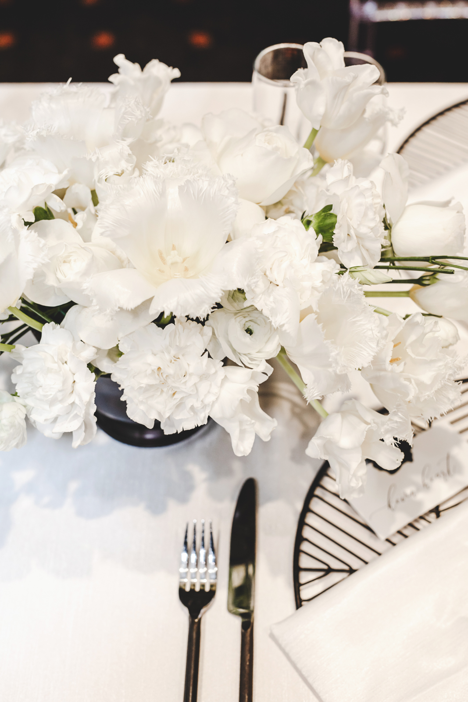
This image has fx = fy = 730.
the white tulip at (169, 240), width
Approx. 8.2cm.
What's the minimum gripper opening that fits around the white carnation at (284, 271)?
Approx. 6.7cm.
How far does the white tulip at (169, 240) lie from the point of view of this shot?
Approx. 41.3cm.
